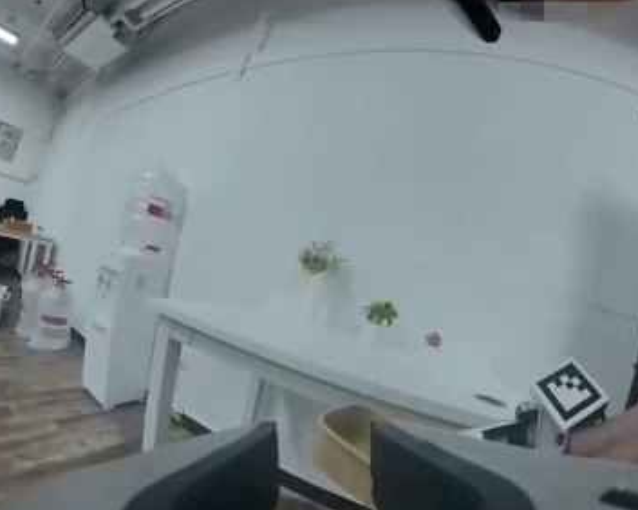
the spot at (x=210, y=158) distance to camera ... 155 centimeters
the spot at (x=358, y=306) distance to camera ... 104 centimeters
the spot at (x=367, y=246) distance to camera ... 108 centimeters
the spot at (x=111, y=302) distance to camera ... 120 centimeters
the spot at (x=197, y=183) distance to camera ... 154 centimeters
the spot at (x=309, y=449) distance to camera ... 96 centimeters
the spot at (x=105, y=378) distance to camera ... 113 centimeters
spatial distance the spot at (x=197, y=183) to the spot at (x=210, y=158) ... 17 centimeters
